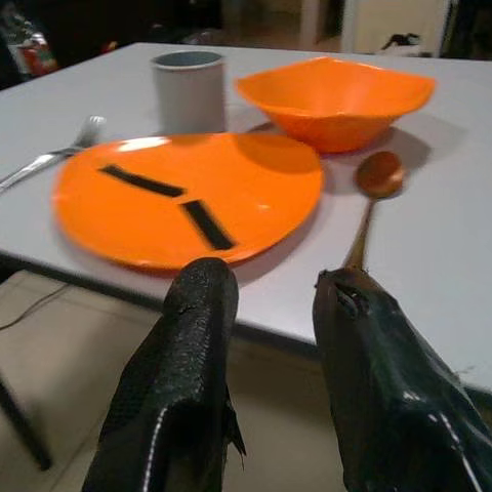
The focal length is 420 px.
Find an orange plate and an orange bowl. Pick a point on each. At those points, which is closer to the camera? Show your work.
Orange plate: at (186, 194), depth: about 37.1 cm
Orange bowl: at (335, 97), depth: about 49.1 cm
Depths: 37.1 < 49.1
Closer: orange plate
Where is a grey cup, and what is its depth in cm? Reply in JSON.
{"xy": [188, 91], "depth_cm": 42.7}
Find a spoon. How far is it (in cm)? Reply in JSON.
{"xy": [377, 190], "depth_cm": 37.1}
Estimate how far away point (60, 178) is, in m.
0.377
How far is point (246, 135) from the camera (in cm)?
44.3
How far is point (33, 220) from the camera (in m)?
0.356
